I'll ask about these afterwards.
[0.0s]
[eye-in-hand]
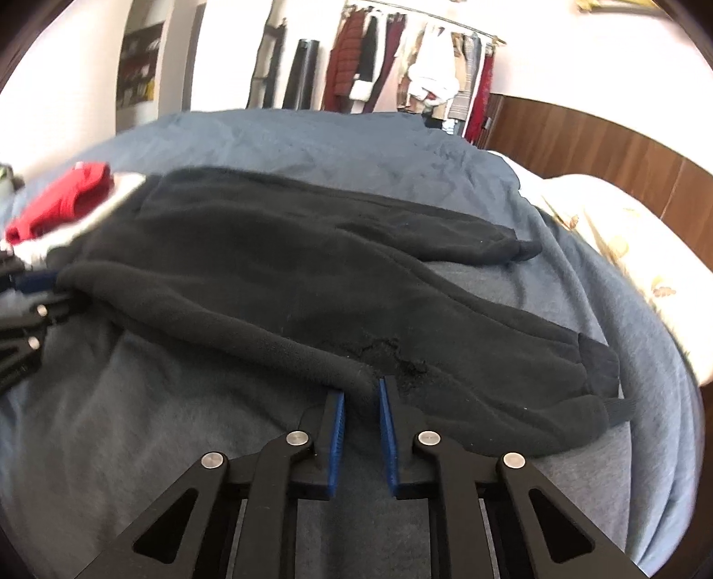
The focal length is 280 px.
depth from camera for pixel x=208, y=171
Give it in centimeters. 30.7 cm
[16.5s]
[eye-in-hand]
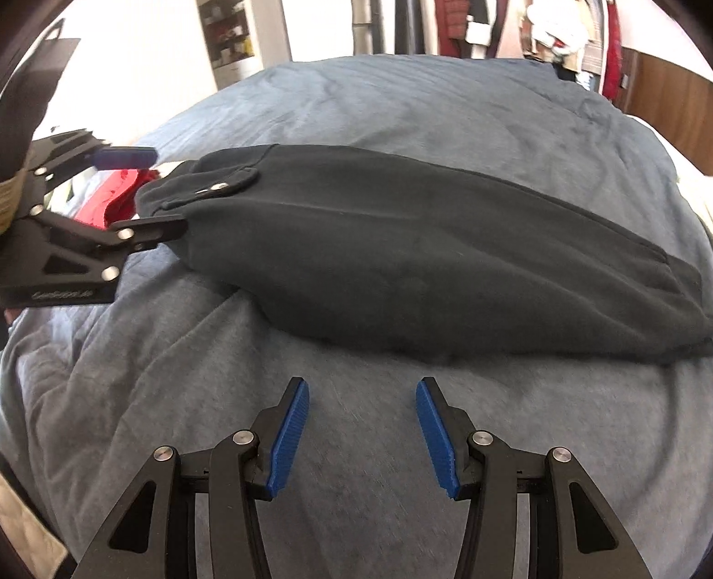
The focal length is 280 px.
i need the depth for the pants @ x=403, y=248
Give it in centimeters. 14.3 cm
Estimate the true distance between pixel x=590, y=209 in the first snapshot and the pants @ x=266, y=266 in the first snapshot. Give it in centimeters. 59.1 cm
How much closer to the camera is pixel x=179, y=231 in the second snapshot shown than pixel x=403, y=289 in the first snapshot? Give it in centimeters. 4.7 cm
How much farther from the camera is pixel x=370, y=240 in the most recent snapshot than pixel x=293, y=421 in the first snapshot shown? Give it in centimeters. 3.3 cm
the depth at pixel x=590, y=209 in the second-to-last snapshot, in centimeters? 40.6 cm
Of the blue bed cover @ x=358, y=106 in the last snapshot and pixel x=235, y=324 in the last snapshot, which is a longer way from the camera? the blue bed cover @ x=358, y=106 in the last snapshot
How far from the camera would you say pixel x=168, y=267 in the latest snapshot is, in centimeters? 19.0 cm
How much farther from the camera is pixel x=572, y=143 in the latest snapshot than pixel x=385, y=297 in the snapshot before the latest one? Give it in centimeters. 11.9 cm
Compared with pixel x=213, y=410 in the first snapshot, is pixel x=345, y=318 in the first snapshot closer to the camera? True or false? false
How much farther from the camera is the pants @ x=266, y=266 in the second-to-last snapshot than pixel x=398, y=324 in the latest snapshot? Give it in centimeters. 4.9 cm
